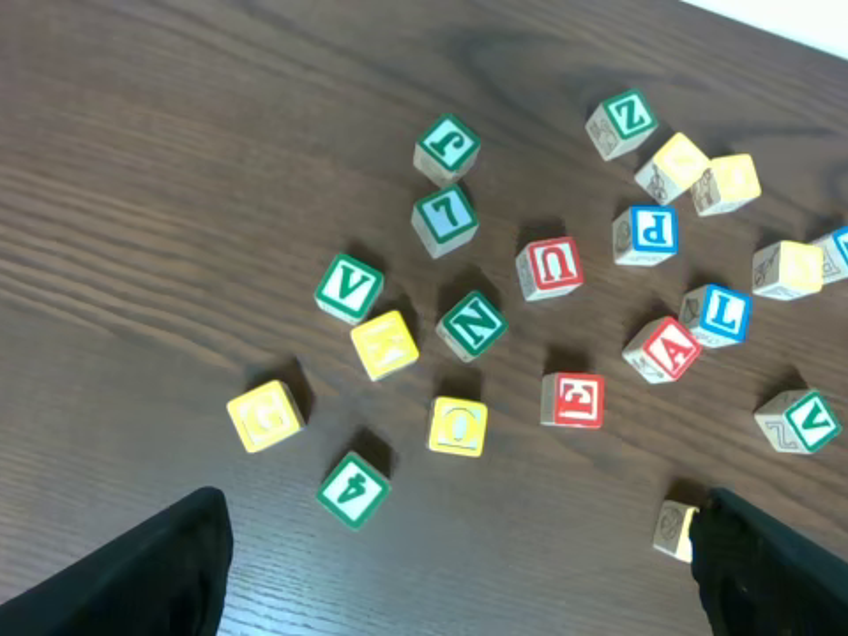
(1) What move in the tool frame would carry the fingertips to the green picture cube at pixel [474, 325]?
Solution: Right: 10 mm, down: 77 mm, forward: 225 mm.
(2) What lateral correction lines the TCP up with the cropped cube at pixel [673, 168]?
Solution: Right: 140 mm.
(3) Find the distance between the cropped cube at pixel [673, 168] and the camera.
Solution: 368 mm.
